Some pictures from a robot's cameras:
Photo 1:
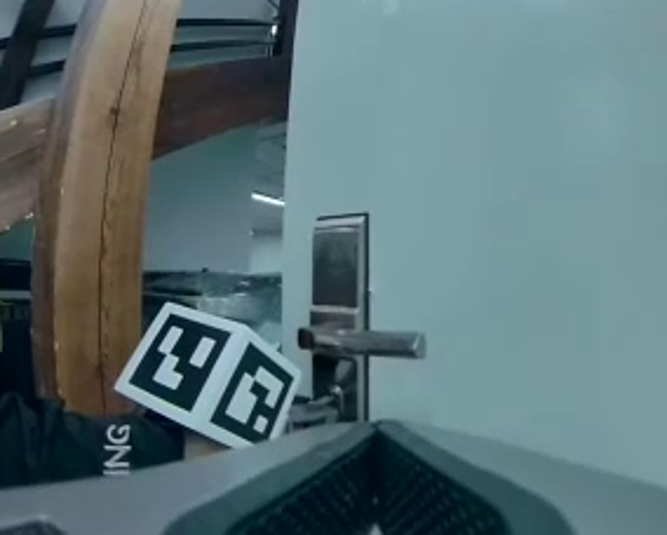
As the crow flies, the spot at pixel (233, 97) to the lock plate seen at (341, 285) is 77 centimeters.
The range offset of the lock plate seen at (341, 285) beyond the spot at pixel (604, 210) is 15 centimeters.
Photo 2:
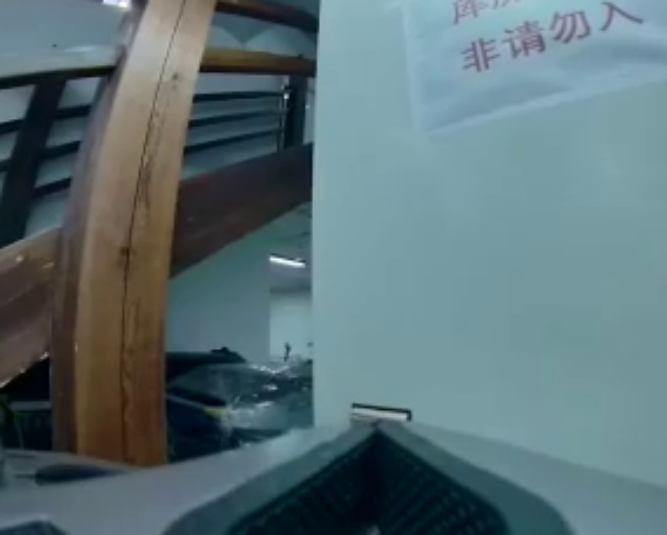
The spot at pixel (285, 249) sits 285 centimeters from the camera.
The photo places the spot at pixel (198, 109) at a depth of 227 centimeters.
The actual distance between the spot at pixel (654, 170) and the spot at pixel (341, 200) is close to 31 centimeters.
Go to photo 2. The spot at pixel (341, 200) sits 41 centimeters from the camera.
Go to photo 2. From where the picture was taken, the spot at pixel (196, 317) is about 215 centimeters away.
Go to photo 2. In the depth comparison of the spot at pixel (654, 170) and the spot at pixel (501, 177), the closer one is the spot at pixel (654, 170).
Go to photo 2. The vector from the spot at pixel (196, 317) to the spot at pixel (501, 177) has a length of 215 centimeters.
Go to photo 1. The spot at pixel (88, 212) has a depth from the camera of 49 centimeters.
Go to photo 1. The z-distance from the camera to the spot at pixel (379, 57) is 36 centimeters.
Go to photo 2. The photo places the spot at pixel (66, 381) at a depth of 46 centimeters.
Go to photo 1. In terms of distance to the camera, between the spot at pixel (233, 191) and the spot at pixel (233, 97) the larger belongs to the spot at pixel (233, 191).
